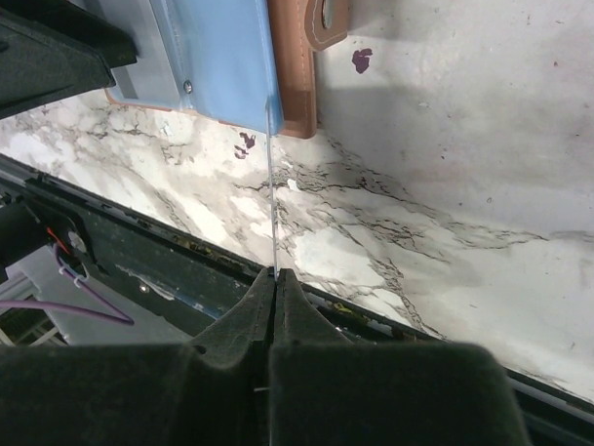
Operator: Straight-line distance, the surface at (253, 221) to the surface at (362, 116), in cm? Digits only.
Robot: 10.8
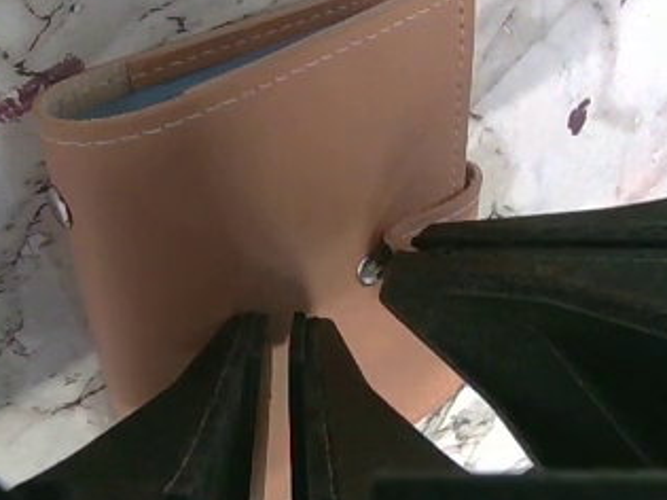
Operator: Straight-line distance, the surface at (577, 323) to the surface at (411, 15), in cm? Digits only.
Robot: 5.4
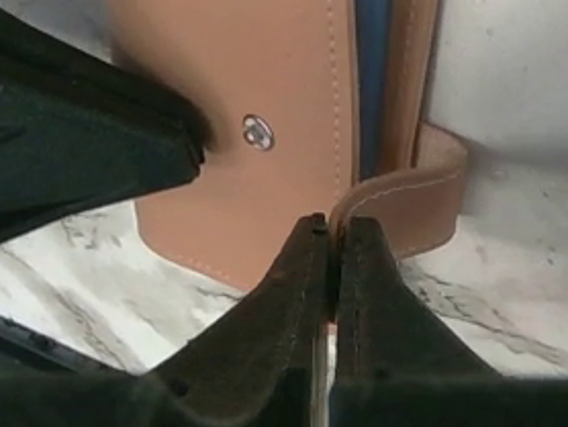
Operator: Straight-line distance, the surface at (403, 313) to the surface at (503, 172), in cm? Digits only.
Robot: 7.5
